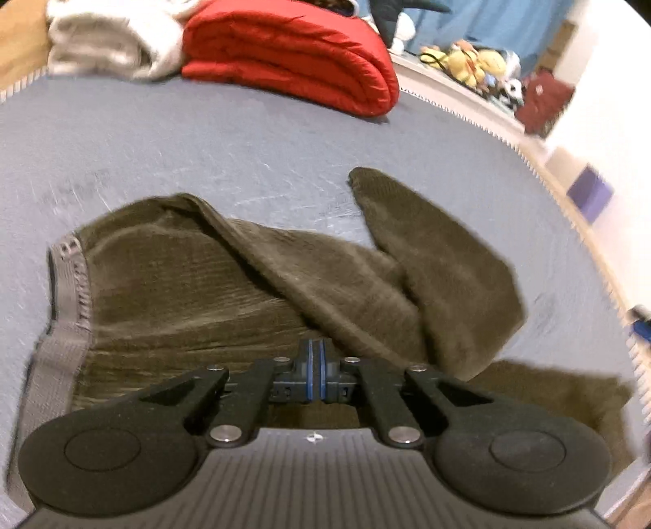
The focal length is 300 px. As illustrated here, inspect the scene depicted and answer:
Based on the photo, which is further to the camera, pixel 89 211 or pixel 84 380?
pixel 89 211

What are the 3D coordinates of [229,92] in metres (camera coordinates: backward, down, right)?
(-0.635, -0.449, -0.213)

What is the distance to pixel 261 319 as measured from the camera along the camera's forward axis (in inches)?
9.82

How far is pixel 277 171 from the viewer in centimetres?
45.6

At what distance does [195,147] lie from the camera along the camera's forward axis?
44.4 cm

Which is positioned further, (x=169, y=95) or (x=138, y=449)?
(x=169, y=95)

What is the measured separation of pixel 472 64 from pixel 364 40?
92.1cm

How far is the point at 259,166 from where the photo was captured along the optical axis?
454 mm

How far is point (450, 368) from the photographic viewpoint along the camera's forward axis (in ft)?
0.82

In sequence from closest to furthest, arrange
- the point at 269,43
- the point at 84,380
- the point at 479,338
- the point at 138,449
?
1. the point at 138,449
2. the point at 84,380
3. the point at 479,338
4. the point at 269,43

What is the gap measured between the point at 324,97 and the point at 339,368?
0.75 meters

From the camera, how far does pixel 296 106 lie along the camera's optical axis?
26.03 inches

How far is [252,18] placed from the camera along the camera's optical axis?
496 mm

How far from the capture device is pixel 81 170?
1.122ft

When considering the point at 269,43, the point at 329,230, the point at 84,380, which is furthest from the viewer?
the point at 269,43

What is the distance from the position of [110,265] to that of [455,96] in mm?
1406

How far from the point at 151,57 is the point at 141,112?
0.22 meters

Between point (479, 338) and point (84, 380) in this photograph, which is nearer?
point (84, 380)

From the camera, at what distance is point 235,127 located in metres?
0.52

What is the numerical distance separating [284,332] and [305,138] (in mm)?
441

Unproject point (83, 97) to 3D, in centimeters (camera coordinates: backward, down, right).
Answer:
(-48.7, -43.7, -57.5)

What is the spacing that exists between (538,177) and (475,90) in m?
0.51

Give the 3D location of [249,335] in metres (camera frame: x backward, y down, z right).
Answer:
(-0.239, 0.051, -0.054)
